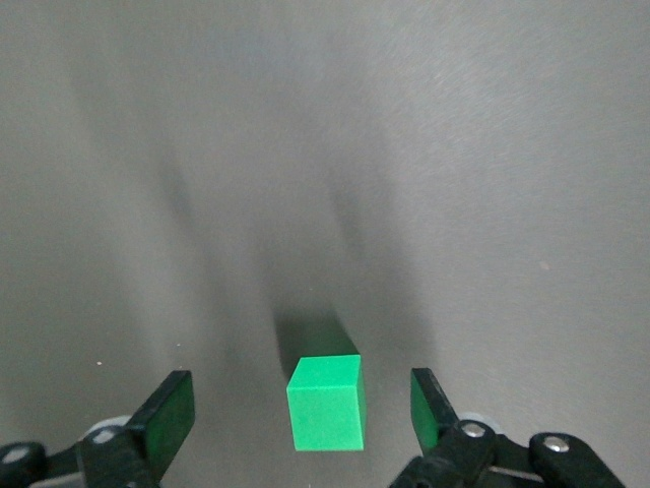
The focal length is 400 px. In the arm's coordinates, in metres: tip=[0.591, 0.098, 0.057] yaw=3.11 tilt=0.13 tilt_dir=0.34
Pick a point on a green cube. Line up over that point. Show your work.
Green cube: pixel (326, 403)
Where the gripper would land: (324, 341)
Gap right in the picture: about 0.006 m
Gap up in the picture: about -0.020 m
Picture right, in the arm's axes = (cos(yaw), sin(yaw)) = (cos(3.11), sin(3.11)) = (-1.000, 0.032)
Picture up, in the arm's axes = (-sin(yaw), cos(yaw)) = (-0.032, -1.000)
Move = gap right * picture right + gap up * picture up = 0.006 * (-1.000, 0.032) + (-0.020) * (-0.032, -1.000) = (-0.005, 0.020) m
Target = tip + move = (0.591, 0.098) + (-0.005, 0.020) = (0.586, 0.118) m
Length of the move = sqrt((-0.005)^2 + 0.020^2) = 0.021 m
Lined up before moving (within 0.02 m)? 0.021 >= 0.02, so no
